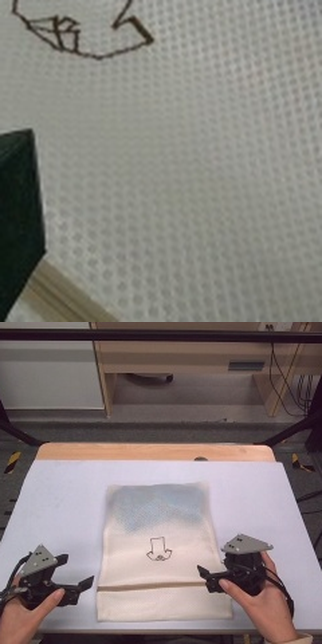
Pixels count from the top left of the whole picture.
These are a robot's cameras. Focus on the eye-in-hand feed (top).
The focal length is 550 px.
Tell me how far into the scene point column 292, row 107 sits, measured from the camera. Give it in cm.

About 19.0 cm

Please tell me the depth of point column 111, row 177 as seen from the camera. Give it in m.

About 0.182 m

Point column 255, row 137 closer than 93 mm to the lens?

Nope

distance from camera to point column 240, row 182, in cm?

About 17.9 cm

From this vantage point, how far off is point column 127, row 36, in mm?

About 214 mm

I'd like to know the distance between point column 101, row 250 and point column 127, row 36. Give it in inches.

About 3.4 in

